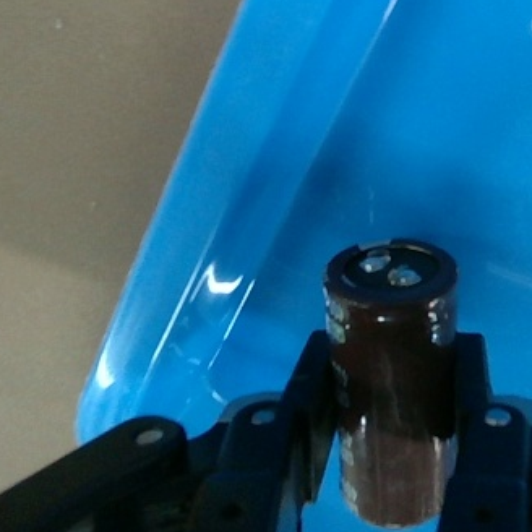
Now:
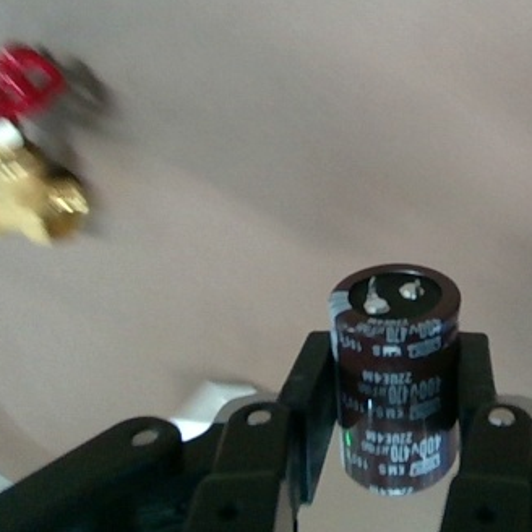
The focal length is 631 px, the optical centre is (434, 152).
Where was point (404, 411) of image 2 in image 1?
moved
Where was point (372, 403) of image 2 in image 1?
moved
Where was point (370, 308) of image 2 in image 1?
moved
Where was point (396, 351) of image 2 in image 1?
moved
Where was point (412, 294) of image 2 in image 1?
moved
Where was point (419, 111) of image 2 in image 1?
out of view
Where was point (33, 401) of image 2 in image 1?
out of view
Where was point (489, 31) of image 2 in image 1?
out of view
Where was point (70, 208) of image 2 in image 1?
out of view
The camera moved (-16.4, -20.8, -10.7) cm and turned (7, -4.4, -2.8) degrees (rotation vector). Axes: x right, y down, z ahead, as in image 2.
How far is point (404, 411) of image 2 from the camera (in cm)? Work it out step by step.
In image 1: it moved, so can't triangulate
Depth ~ 13.9 cm
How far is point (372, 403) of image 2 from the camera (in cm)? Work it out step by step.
In image 1: it moved, so can't triangulate
Depth ~ 14.0 cm
